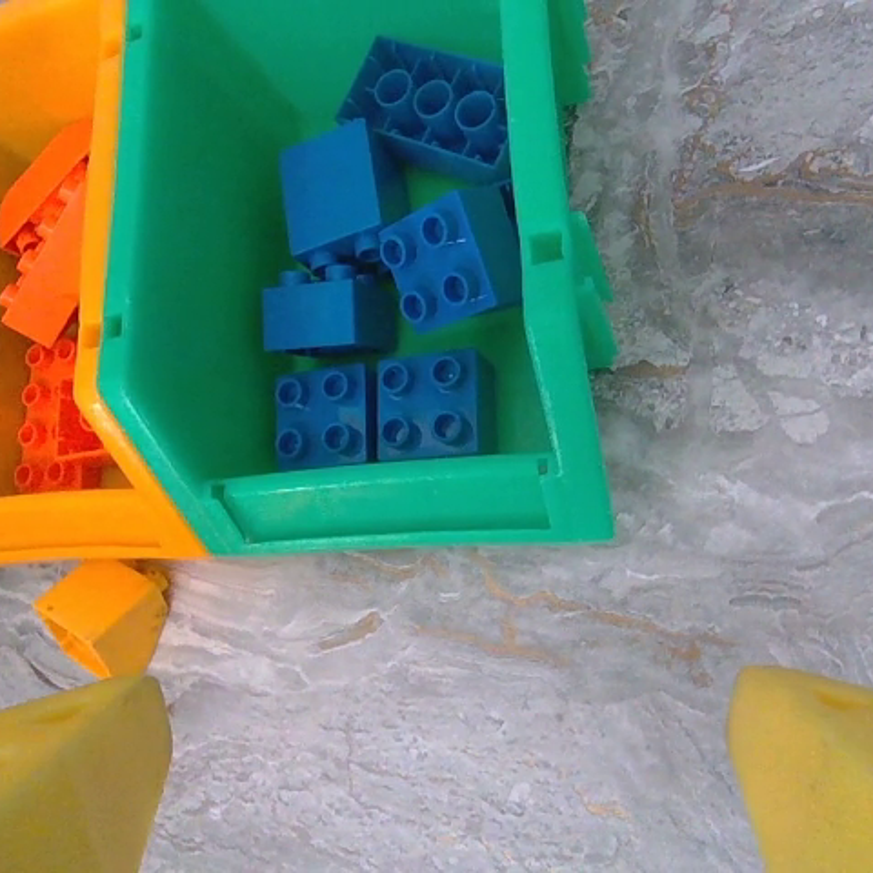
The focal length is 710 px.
The side-to-side move that centers the gripper on the green bin at pixel [402, 515] is 1 centimeter left.
Straight-line range from the fingertips to the orange bin at pixel [20, 524]: 20 centimeters.
Ignoring sideways offset, the loose orange brick is ahead of the fingertips along the tool axis by 12 centimeters.
Moving straight along its axis, the tool tip reaches the level of the green bin at pixel [402, 515] after 9 centimeters.
The side of the gripper that the loose orange brick is on is the left.
